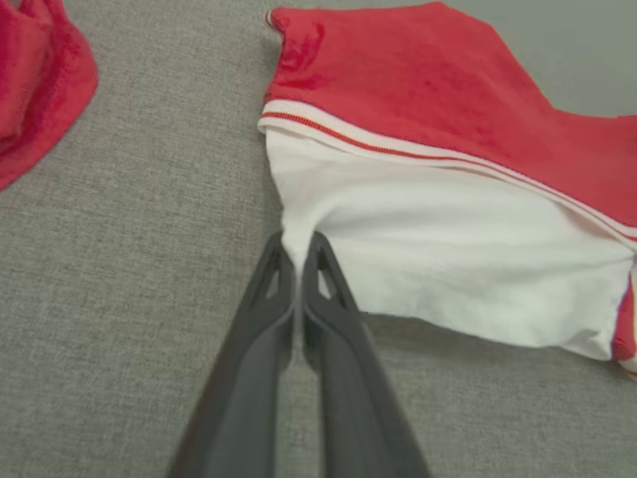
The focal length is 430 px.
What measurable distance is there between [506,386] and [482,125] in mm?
117

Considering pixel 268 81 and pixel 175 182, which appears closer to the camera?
pixel 175 182

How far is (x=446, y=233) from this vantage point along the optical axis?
0.16m

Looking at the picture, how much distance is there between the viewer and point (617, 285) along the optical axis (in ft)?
0.59

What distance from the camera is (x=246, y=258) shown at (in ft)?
0.50

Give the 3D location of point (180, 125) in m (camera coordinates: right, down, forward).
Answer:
(-0.057, -0.047, 0.170)

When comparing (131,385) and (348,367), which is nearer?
(348,367)

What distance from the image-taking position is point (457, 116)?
0.670 ft

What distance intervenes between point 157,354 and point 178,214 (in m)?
0.05

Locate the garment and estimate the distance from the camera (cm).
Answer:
[466,96], 20.5 cm

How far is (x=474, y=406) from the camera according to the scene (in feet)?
0.52

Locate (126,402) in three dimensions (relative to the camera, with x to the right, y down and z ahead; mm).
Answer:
(-55, 48, 120)

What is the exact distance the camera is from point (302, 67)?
0.637 feet

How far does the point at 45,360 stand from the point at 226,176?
8.8 centimetres

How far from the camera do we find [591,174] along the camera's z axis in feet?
0.72

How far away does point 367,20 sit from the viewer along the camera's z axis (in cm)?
20.2

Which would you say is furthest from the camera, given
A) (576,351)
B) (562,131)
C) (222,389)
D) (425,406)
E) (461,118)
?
(562,131)

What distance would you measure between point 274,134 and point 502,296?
10.8 centimetres
